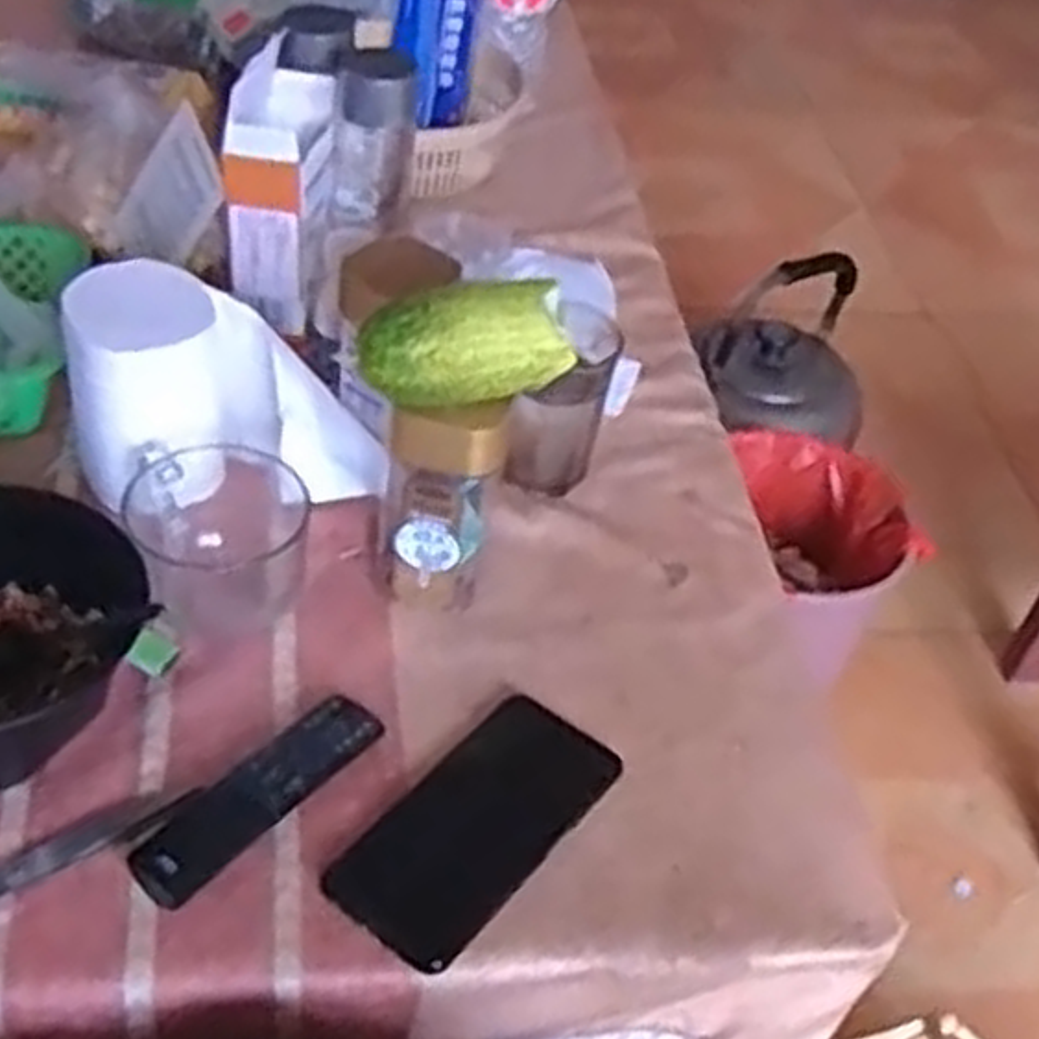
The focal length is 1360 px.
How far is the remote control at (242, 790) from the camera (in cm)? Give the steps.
Edges: (141, 889), (360, 703)
Real size parallel to the image plane ≈ 14.4 cm
Apparent size = √((360 - 141)² + (889 - 703)²) = 287 px
Depth = focal length · real size / apparent size = 1360 · 14.4 / 287 = 68.2 cm
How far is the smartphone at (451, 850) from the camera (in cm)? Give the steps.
Edges: (568, 721), (373, 936)
Real size parallel to the image plane ≈ 14.8 cm
Apparent size = √((568 - 373)² + (936 - 721)²) = 290 px
Depth = focal length · real size / apparent size = 1360 · 14.8 / 290 = 69.4 cm
